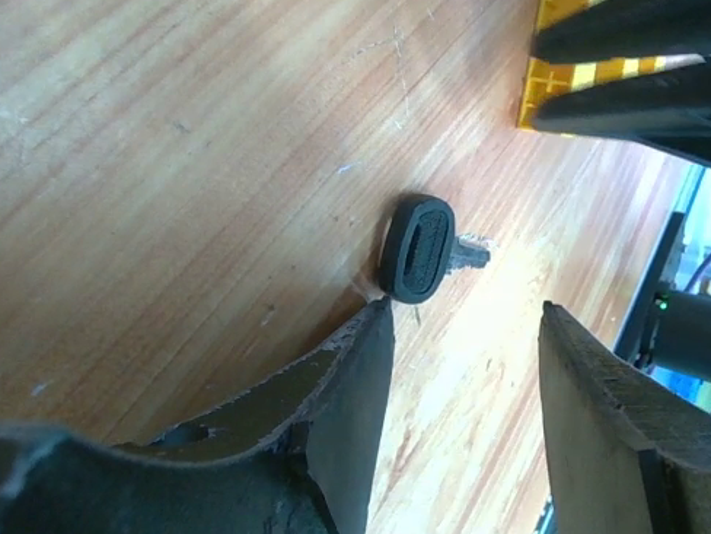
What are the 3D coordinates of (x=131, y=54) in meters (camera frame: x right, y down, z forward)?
(-0.029, -0.028, 0.088)

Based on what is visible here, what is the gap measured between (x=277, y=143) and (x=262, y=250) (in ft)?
0.063

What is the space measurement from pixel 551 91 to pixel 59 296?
14.9 centimetres

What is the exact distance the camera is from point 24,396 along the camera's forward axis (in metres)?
0.090

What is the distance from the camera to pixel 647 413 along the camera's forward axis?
8.0 cm

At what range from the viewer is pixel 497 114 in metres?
0.179

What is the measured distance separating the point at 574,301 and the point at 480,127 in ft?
0.525

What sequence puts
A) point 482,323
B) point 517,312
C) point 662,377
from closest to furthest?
point 482,323
point 517,312
point 662,377

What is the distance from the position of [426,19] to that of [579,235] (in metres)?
0.172

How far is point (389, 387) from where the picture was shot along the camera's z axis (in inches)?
6.15

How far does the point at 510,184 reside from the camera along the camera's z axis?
0.657 feet

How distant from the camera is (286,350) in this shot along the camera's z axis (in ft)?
0.428

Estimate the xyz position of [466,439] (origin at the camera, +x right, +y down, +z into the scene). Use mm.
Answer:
(40, 62, 225)

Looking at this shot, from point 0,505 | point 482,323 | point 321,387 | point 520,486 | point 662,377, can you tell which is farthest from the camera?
point 662,377

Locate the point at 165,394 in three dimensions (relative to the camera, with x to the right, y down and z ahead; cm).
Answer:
(-3.0, 2.0, 10.9)

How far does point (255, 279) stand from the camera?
118 mm

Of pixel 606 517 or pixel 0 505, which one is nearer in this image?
pixel 0 505

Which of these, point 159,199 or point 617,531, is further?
point 159,199

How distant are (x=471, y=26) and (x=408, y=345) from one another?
8.4 centimetres

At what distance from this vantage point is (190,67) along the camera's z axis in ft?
0.312

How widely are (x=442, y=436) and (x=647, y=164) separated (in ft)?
0.818

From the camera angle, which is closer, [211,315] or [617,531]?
[617,531]

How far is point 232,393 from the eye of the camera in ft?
0.398
